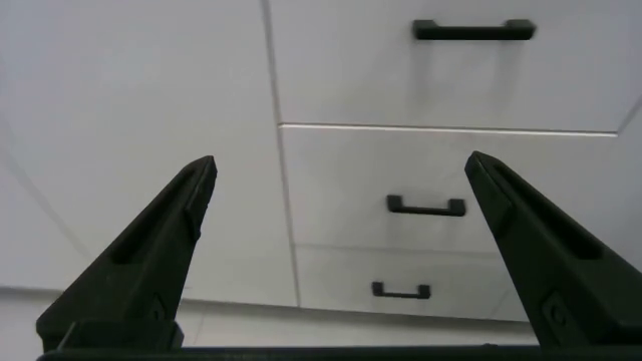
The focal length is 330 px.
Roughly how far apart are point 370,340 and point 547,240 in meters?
0.66

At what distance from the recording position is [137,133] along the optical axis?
0.41 m

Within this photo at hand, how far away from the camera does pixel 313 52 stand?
32.9 cm

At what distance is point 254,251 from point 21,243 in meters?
0.42

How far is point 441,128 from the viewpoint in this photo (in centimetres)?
37.7

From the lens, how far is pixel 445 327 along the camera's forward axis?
680 mm

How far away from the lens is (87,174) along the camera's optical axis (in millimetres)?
457

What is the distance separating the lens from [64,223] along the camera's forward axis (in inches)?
20.80

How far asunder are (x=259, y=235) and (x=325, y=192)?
14.0 cm

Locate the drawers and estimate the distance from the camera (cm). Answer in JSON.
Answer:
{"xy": [451, 160], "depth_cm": 40.1}

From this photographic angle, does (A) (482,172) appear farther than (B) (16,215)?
No

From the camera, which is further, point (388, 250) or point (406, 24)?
point (388, 250)

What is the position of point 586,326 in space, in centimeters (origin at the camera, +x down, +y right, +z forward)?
(3.2, 5.9, 7.3)

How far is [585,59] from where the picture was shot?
31.9 cm

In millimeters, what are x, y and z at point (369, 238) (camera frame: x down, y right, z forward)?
(82, 73, 503)

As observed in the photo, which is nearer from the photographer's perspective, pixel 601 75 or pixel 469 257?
pixel 601 75

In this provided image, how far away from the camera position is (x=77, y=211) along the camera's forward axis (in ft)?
1.66

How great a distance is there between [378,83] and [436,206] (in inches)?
7.77
